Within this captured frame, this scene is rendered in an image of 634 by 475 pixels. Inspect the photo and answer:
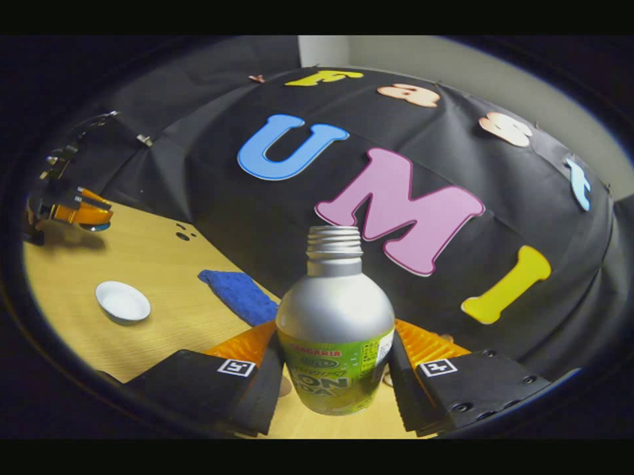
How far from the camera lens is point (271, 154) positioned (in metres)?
0.576

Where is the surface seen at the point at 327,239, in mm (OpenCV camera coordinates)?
(5, 1, 102)

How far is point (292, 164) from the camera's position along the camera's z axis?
0.560 metres

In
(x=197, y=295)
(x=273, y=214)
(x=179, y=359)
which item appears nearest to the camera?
(x=179, y=359)

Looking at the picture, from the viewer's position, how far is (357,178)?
1.690 ft

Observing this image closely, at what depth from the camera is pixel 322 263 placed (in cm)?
10.1

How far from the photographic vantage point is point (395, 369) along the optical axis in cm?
8.5

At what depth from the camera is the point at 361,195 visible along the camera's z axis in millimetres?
510

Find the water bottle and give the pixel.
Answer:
(336, 337)

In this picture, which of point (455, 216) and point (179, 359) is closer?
point (179, 359)

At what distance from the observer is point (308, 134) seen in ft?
1.811

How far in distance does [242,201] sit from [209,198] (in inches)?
5.16

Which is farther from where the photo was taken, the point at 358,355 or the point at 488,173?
the point at 488,173

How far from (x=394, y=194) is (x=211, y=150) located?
0.594 meters

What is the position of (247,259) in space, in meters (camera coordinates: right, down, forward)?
(-0.218, 0.076, 0.628)

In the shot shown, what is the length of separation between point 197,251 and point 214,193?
220mm

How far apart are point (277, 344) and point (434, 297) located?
1.595 feet

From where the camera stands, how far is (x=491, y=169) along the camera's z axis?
425 mm
